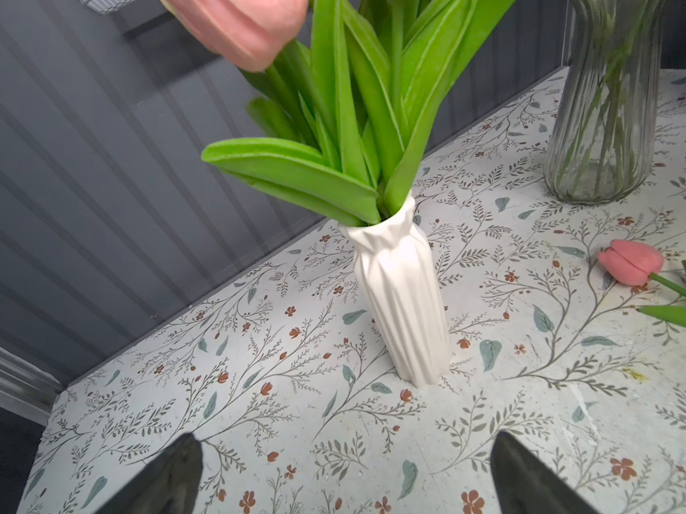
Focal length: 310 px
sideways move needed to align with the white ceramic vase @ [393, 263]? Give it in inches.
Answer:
1.3 right
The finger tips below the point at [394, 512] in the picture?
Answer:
No
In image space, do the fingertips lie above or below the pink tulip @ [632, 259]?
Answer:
Below
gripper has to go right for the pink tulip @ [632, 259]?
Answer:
Yes
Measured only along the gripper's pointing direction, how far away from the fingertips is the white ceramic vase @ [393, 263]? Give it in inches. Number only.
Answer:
4.9
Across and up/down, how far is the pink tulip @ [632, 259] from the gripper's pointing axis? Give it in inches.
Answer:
10.2 right, then 1.1 down
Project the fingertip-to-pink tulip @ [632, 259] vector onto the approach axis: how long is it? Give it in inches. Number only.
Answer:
7.4
